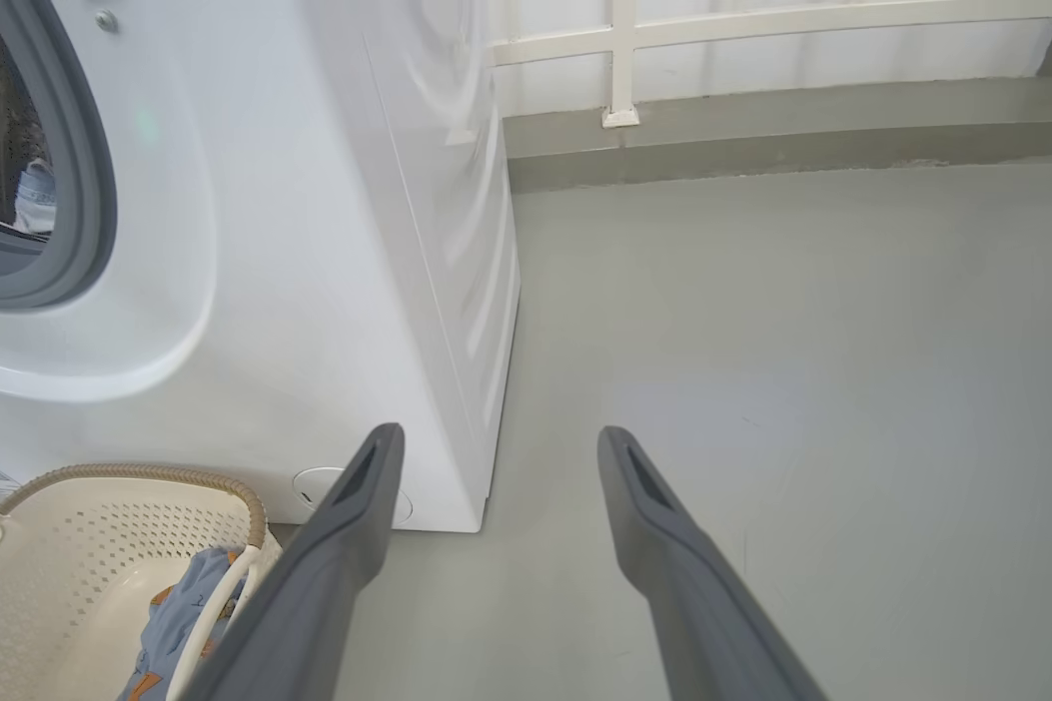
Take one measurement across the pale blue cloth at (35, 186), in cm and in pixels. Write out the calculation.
Real span ≈ 6.0 cm
Edges: (34, 234), (37, 159)
Span in the image = √((37 − 34)² + (234 − 159)²) = 75 px
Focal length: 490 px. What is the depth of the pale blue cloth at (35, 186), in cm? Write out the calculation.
Depth = focal length × real span / span in the image = 490 × 6.0 / 75 = 39.2 cm
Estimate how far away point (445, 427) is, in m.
0.351
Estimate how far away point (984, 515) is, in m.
0.402
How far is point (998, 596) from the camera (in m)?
0.357
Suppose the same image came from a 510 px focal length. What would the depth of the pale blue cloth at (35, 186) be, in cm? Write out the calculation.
Depth = focal length × real span / span in the image = 510 × 6.0 / 75 = 40.8 cm
